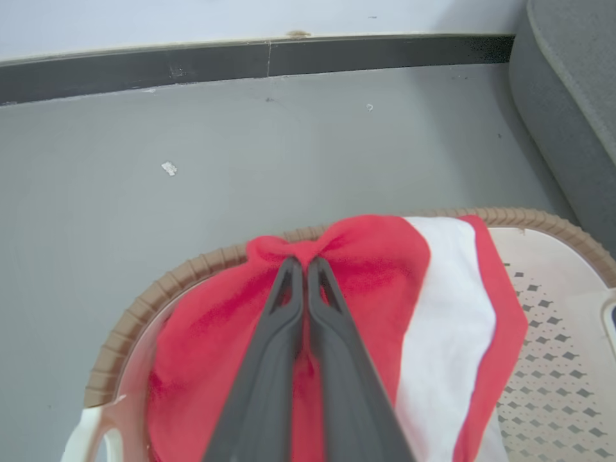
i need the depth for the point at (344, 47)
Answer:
37.7 cm
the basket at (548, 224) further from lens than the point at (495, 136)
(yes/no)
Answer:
no
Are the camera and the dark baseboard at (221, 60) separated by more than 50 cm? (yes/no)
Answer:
no
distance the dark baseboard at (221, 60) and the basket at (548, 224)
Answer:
34.6 cm
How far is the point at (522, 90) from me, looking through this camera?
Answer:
32.3 cm
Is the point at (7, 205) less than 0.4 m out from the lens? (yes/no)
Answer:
yes
